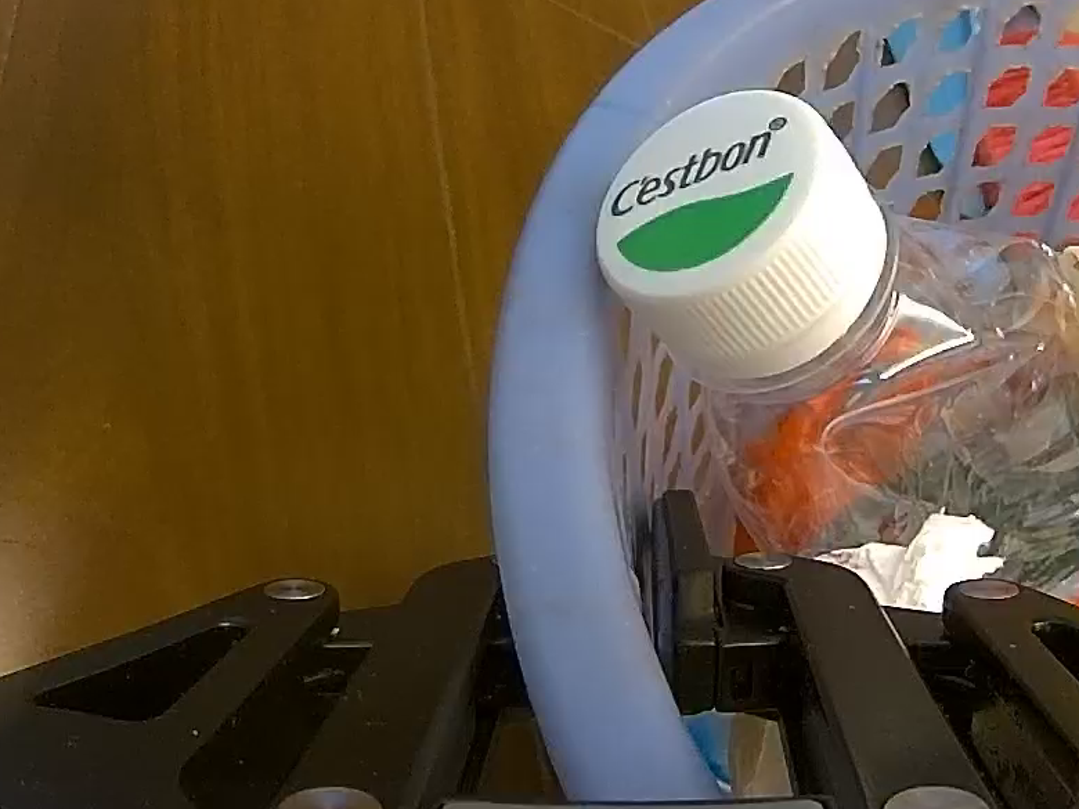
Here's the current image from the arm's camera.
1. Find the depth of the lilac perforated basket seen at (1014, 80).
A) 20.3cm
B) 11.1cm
A) 20.3cm
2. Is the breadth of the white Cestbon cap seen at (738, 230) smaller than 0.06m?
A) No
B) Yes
B) Yes
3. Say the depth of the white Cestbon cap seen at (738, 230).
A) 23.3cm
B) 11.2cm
B) 11.2cm
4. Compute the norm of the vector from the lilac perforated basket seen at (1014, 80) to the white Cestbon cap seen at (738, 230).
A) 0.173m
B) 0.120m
B) 0.120m
